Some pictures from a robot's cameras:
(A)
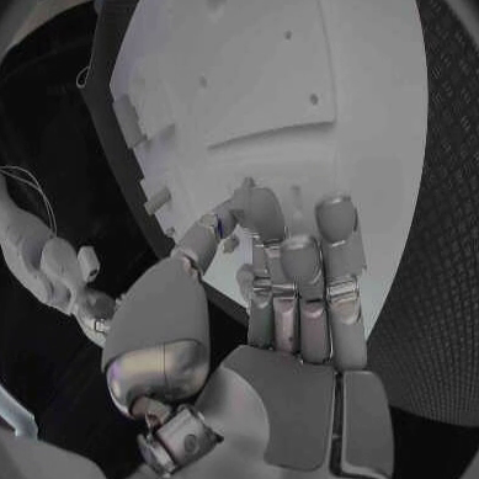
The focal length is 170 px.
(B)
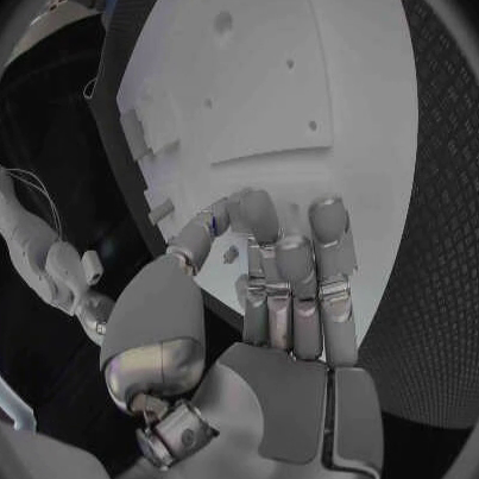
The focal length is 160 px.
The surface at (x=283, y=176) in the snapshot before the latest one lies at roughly 4.3 in from the camera.
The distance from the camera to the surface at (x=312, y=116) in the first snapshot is 3.1 in.
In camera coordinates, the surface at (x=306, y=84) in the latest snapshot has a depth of 2.8 in.
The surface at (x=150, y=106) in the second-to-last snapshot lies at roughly 5.4 in from the camera.
